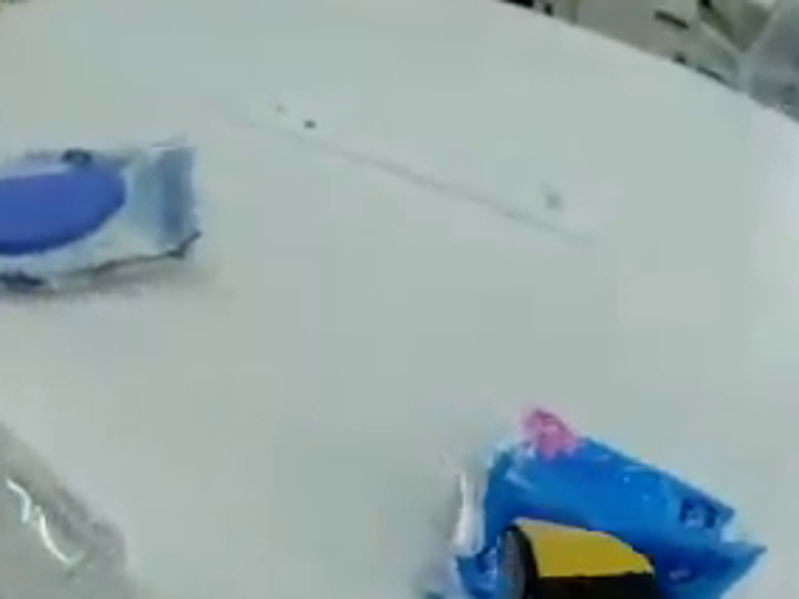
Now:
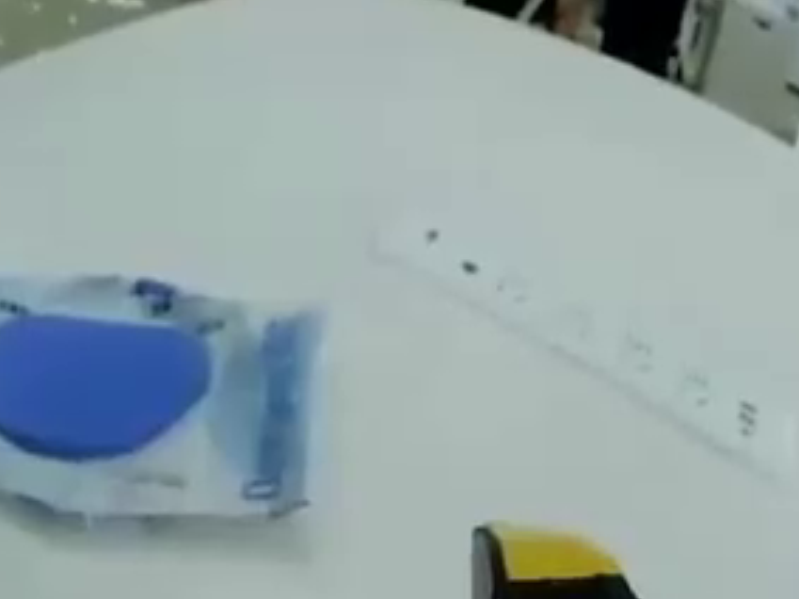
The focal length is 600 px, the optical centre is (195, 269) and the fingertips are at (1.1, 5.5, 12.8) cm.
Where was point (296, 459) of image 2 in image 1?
[190, 219]
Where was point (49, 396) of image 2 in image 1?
[12, 220]
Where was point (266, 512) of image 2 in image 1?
[174, 249]
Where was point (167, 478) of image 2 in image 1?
[102, 244]
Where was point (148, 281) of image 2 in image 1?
[73, 150]
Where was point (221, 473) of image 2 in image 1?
[139, 235]
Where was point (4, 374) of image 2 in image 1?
out of view
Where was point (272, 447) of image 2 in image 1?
[172, 216]
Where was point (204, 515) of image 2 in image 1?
[131, 258]
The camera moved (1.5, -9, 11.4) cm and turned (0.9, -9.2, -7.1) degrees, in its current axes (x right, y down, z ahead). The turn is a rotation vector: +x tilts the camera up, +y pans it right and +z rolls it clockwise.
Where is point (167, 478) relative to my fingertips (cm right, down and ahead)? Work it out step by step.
Same point in image 1: (102, 244)
Lens distortion: small
Corrected for the turn = (102, 244) rotated by (-0.9, 9.2, 7.1) degrees = (202, 248)
Shift in y = 248 - 478 = -230 px
Pixels from centre = 248 - 269 = -21 px
Depth = (focal length * move down - pixels from centre * move ahead) / shift = (600 * (-9) - (-21) * 11.4) / (-230) = (-5400 - (-239.4)) / (-230) = -5160.6 / (-230) = 22.4 cm
Right of the camera ≈ -1.1 cm
Down from the camera ≈ 8.2 cm
From the fingertips = (right, down, depth) - fingertips = (-1.1, 8.2, 22.4) - (1.1, 5.5, 12.8) = (-2.2, 2.7, 9.6) cm
If I closed now, would that point be between the fingertips? no
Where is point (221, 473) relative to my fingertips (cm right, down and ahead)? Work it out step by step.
Same point in image 1: (139, 235)
Lens distortion: small
Corrected for the turn = (139, 235) rotated by (-0.9, 9.2, 7.1) degrees = (239, 244)
Shift in y = 244 - 473 = -229 px
Pixels from centre = 244 - 269 = -25 px
Depth = (focal length * move down - pixels from centre * move ahead) / shift = (600 * (-9) - (-25) * 11.4) / (-229) = (-5400 - (-285)) / (-229) = -5115 / (-229) = 22.3 cm
Right of the camera ≈ 1.0 cm
Down from the camera ≈ 7.9 cm
From the fingertips = (right, down, depth) - fingertips = (1.0, 7.9, 22.3) - (1.1, 5.5, 12.8) = (-0.1, 2.4, 9.5) cm
If I closed now, would that point be between the fingertips? no
